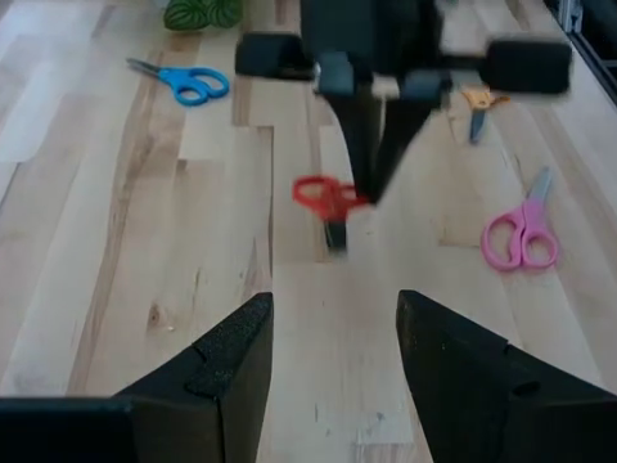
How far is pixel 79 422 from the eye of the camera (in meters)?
0.04

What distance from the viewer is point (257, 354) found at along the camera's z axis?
81 millimetres

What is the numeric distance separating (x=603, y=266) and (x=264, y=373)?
340 millimetres

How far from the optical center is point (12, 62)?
45.3cm

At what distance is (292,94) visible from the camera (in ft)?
1.44

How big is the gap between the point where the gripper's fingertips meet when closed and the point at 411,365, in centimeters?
2.5

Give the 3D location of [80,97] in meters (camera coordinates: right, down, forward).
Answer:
(-0.237, -0.139, 0.425)

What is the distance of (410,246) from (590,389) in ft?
0.90

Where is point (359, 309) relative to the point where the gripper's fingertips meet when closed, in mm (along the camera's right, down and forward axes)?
(29, 36, 189)

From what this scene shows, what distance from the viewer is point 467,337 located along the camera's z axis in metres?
0.08

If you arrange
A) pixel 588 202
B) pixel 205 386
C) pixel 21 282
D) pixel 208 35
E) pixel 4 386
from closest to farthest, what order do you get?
1. pixel 205 386
2. pixel 4 386
3. pixel 21 282
4. pixel 588 202
5. pixel 208 35

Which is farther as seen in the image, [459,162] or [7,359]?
[459,162]

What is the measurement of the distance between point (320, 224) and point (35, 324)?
0.724 feet

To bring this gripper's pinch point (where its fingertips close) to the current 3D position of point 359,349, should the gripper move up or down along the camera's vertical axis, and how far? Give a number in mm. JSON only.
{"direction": "down", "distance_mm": 60}

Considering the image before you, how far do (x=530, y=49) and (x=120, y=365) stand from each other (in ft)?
0.97

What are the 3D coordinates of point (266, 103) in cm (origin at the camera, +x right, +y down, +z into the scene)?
(-4.3, -13.2, 42.9)

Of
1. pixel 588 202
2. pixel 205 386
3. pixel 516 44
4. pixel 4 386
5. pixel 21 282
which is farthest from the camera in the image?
pixel 588 202

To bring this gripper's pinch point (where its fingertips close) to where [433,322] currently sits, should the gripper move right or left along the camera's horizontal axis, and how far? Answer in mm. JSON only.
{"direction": "right", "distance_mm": 18}

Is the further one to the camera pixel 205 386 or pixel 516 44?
pixel 516 44

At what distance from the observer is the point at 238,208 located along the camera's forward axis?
13.73 inches

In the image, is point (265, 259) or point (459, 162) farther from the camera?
point (459, 162)

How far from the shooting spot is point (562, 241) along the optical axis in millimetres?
343

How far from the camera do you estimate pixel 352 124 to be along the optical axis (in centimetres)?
24.8

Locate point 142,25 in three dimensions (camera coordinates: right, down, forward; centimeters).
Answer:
(-20.4, -25.2, 50.2)

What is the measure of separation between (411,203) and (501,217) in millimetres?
74

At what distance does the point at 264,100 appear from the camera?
1.411ft

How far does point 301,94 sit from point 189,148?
0.437ft
